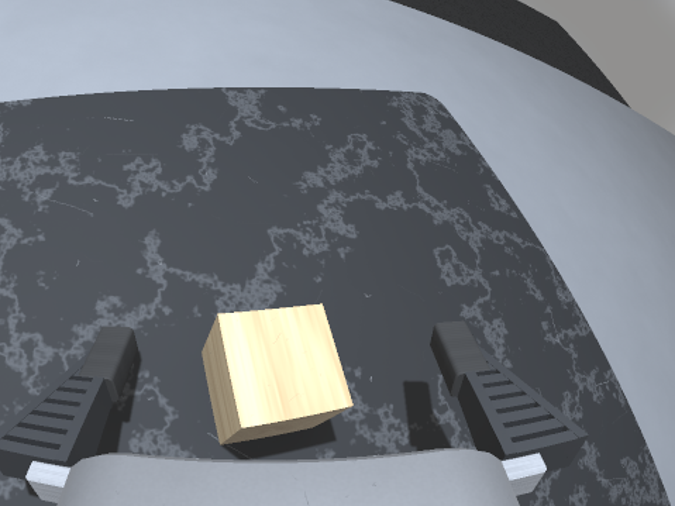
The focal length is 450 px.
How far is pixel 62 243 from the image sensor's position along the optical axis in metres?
0.151

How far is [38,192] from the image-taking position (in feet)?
0.512

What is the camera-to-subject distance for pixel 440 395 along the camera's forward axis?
18.3cm

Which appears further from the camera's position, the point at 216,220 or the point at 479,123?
the point at 479,123

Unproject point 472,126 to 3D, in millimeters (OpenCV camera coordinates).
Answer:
(104, -94, 322)

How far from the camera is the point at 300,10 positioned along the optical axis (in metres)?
0.325

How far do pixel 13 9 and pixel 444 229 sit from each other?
306 mm

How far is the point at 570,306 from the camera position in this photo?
0.827ft

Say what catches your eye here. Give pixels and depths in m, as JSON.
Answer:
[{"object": "cube", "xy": [272, 372], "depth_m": 0.125}]

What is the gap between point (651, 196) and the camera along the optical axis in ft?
1.398

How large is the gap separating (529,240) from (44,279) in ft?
0.866

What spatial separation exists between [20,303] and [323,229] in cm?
13.4

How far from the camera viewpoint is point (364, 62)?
12.27 inches

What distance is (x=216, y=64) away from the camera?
0.246m

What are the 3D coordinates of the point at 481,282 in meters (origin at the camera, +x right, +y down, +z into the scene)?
(0.076, 0.016, 0.230)

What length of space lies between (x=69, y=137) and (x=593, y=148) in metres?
0.466
